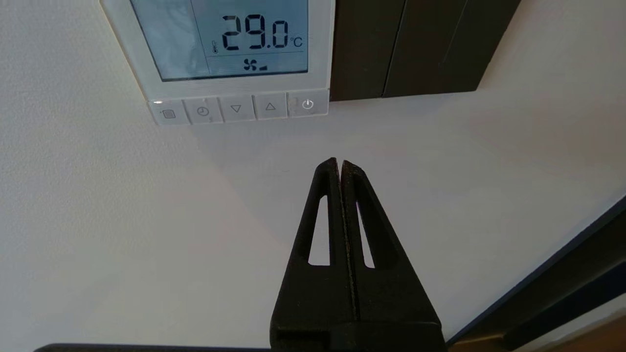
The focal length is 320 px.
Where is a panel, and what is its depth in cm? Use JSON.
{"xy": [321, 49], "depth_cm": 13.1}
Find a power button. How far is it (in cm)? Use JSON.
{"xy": [307, 104], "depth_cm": 15.0}
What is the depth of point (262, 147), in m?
0.19
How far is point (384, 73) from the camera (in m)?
0.15
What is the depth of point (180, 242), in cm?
25.0
